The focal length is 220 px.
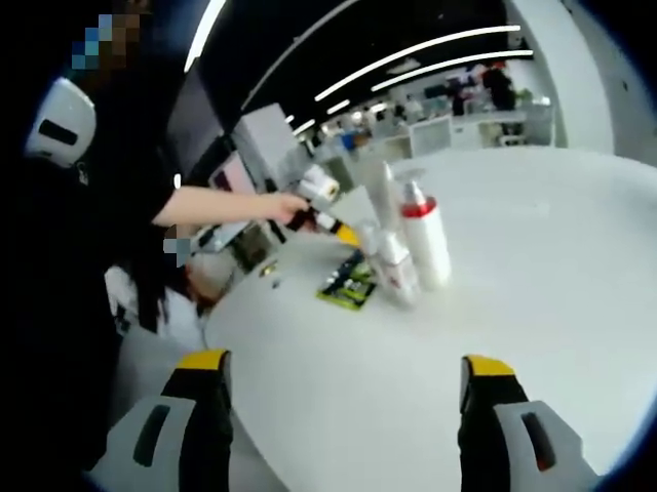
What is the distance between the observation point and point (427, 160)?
0.89m

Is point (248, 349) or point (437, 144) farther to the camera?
point (437, 144)

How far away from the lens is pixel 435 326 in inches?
9.65

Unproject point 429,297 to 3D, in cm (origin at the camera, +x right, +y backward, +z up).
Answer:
(12.4, -28.7, -5.8)

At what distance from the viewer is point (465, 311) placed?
240 millimetres

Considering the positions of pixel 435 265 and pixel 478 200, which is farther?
pixel 478 200

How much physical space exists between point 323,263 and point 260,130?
4719mm

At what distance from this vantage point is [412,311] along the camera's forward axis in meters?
0.28

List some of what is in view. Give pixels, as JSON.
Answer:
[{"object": "smaller clear bottle", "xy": [395, 267]}]

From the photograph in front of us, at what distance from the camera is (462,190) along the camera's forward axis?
507mm

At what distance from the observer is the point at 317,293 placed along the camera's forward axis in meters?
0.41

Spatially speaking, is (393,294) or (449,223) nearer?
(393,294)

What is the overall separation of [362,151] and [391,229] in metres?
2.73

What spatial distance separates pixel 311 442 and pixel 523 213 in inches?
20.22

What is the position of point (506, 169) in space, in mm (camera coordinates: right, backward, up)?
(512, -494, 271)

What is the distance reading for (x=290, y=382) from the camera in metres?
0.26

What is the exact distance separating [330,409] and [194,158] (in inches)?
38.21

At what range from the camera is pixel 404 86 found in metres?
3.63
